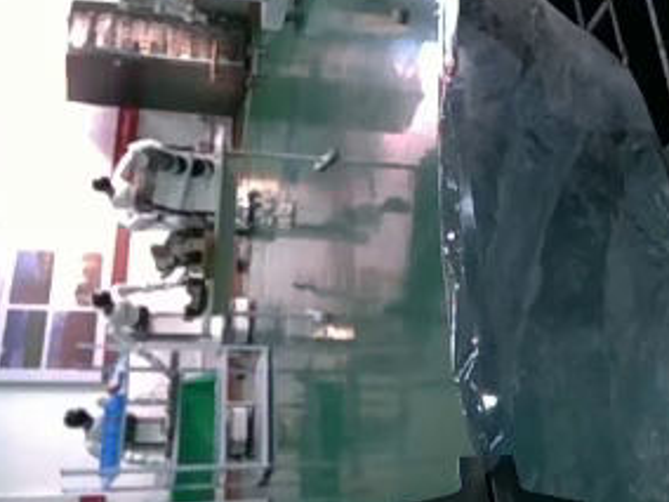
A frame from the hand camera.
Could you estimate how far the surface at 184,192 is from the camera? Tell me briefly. Around 498 cm.
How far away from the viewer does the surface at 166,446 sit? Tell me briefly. Somewhere near 667 cm.
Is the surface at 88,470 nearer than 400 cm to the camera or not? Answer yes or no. no
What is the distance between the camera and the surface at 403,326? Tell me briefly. 405 cm or so.
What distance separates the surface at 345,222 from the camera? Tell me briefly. Its depth is about 510 cm.
